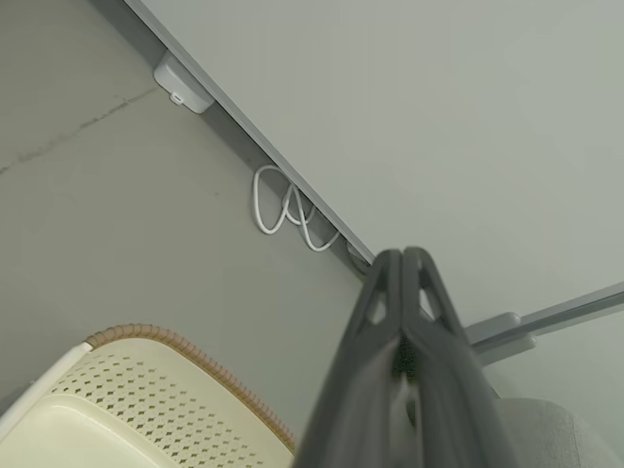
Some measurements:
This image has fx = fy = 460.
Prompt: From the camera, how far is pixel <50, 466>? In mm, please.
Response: Approximately 469 millimeters.

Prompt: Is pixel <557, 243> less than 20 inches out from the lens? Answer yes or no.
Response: No.

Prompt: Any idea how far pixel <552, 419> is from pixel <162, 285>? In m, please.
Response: Approximately 0.576 meters.

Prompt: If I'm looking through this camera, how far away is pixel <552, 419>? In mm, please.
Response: Approximately 616 millimeters.

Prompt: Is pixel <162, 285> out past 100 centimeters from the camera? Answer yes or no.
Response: No.

